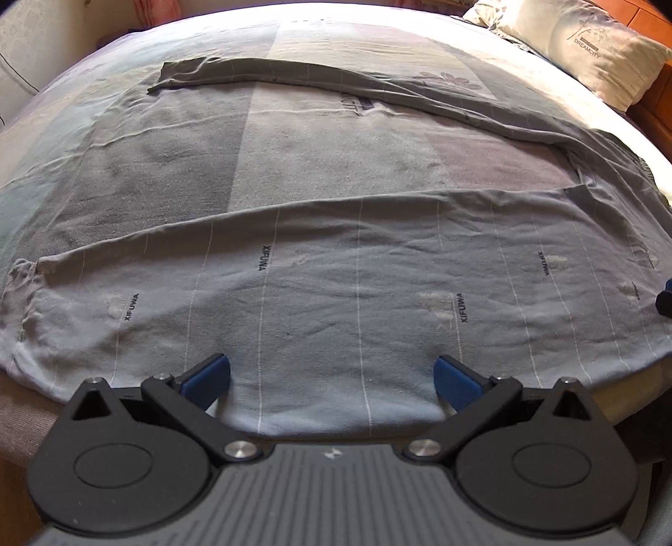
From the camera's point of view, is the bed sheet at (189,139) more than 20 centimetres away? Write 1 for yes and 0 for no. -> 1
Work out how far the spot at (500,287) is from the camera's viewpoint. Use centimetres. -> About 17.8 centimetres.
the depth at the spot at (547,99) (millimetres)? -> Its depth is about 404 millimetres.
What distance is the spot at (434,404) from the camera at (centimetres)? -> That's 14.0 centimetres.
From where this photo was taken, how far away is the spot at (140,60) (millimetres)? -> The spot at (140,60) sits about 466 millimetres away.
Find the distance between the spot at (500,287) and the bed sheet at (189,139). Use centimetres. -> My estimate is 29.1 centimetres.
